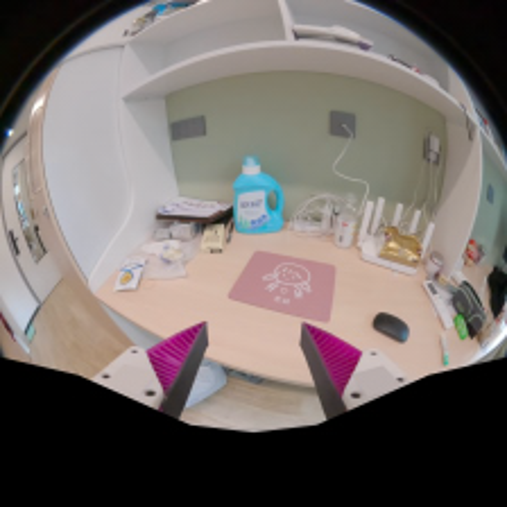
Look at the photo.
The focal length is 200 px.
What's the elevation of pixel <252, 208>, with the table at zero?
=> about 0.103 metres
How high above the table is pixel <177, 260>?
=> about 0.027 metres
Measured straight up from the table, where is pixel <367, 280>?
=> about 0.000 metres
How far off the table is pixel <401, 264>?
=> about 0.034 metres
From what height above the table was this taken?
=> about 0.390 metres
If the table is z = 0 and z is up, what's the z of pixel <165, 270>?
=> about 0.017 metres
